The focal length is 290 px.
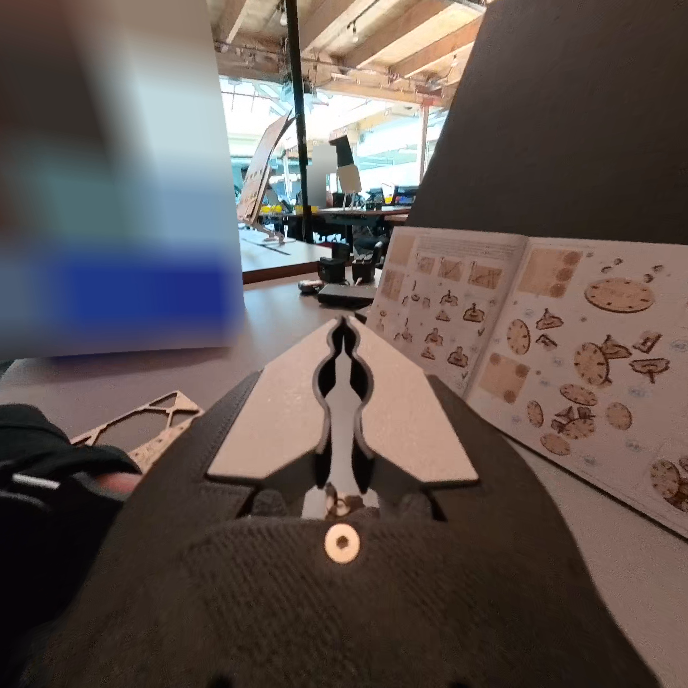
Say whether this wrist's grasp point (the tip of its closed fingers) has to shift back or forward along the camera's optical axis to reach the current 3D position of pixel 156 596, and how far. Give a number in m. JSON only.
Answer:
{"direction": "back", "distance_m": 0.109}

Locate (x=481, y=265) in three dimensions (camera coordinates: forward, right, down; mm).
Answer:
(283, 135, -77)

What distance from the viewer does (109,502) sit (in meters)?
0.100

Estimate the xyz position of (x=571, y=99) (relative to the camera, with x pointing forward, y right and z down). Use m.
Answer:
(0.260, 0.204, -0.220)

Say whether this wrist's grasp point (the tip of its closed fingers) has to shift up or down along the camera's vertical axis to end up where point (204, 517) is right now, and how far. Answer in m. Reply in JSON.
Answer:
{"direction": "down", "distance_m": 0.049}

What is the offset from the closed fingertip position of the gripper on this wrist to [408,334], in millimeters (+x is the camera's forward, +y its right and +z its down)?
(205, 80, 3)

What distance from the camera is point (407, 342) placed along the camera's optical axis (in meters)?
0.359

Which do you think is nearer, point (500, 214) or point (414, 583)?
point (414, 583)

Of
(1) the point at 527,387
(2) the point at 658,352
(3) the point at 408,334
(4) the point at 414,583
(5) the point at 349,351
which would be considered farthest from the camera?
(3) the point at 408,334

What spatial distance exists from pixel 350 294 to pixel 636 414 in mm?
436

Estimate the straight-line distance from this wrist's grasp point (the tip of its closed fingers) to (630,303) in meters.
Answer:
0.202

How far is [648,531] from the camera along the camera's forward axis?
0.184m

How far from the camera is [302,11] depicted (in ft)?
14.149

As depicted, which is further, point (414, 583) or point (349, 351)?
point (349, 351)

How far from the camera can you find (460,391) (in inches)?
11.74

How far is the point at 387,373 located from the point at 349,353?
34 millimetres

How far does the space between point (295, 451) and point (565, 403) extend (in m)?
0.242

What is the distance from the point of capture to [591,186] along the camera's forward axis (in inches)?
9.39

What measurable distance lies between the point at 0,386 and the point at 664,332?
26.15 inches

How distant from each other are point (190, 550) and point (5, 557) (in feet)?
0.285

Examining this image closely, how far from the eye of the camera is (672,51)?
20.9 cm

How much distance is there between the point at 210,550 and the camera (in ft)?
0.160

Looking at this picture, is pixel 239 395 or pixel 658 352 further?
pixel 658 352

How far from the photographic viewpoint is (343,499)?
200 mm

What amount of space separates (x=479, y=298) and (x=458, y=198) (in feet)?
0.465

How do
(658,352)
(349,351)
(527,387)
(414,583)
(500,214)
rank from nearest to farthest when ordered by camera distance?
(414,583)
(349,351)
(658,352)
(527,387)
(500,214)

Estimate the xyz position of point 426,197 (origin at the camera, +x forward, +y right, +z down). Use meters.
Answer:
(0.386, 0.111, -0.196)
